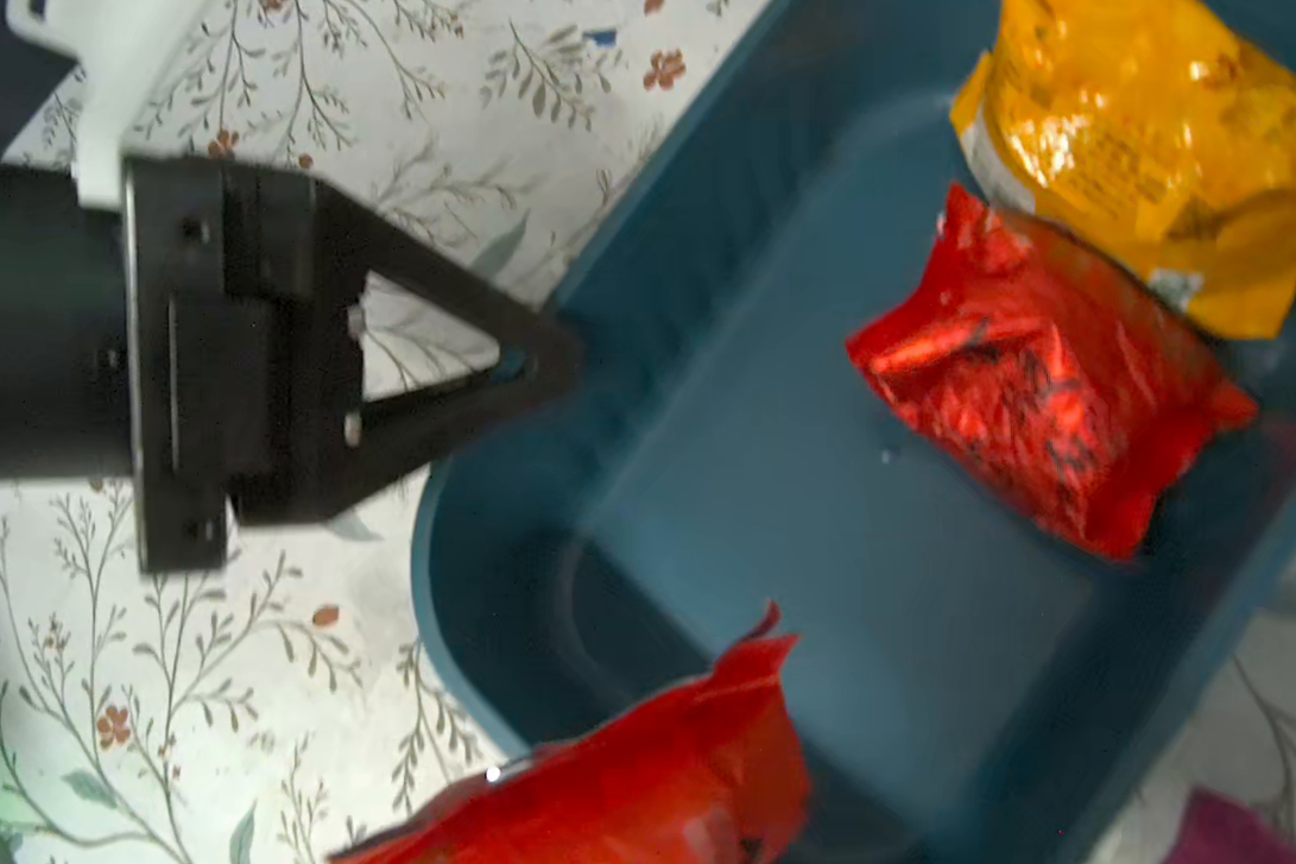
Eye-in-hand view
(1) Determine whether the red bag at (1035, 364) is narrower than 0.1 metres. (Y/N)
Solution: Y
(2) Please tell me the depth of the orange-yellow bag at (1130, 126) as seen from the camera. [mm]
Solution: about 197 millimetres
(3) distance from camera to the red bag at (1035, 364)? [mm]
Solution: about 200 millimetres
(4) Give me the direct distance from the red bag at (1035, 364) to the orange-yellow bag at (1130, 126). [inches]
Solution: about 2.3 inches
